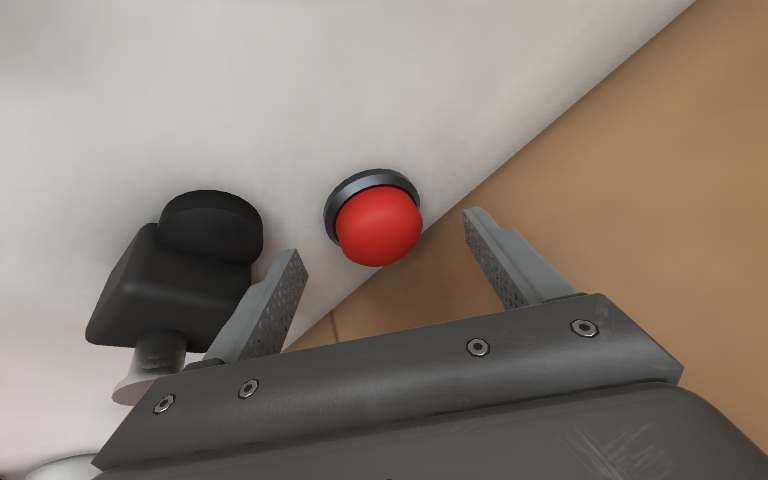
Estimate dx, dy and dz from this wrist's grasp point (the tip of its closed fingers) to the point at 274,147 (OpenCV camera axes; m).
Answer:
(-0.051, -0.047, -0.019)

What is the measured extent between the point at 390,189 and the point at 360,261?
0.046 m

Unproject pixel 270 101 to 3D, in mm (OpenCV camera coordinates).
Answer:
(-49, -60, 120)

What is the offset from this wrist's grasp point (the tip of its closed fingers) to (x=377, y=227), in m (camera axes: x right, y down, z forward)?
(-0.002, -0.009, -0.003)

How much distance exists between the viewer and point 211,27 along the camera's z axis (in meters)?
0.098

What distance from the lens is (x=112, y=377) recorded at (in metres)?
0.216

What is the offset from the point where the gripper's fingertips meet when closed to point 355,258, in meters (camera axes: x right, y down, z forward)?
(-0.015, 0.008, 0.011)

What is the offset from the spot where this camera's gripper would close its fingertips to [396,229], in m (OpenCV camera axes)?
(0.009, -0.008, 0.001)

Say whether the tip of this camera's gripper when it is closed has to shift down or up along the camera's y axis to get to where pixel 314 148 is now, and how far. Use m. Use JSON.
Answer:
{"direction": "up", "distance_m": 0.049}

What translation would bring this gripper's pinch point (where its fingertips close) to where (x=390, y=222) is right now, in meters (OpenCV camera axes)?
(0.005, -0.012, -0.002)

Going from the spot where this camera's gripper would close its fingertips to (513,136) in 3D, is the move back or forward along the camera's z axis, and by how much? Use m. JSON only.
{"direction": "forward", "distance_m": 0.024}

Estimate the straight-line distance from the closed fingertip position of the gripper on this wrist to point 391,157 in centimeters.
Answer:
5.1

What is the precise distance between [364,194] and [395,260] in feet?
0.155

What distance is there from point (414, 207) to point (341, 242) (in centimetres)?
4.6

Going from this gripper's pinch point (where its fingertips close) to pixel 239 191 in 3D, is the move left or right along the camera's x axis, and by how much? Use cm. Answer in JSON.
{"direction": "left", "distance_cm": 7.4}

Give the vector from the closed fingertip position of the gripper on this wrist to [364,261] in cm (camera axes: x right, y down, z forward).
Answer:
(-1.0, 1.0, 1.4)

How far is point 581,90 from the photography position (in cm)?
16.9

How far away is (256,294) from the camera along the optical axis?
11.8 cm

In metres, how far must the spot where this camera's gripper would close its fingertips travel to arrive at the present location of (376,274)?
0.081

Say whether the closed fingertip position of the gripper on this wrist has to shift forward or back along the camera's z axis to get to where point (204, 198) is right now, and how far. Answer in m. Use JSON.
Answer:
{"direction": "back", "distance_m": 0.020}
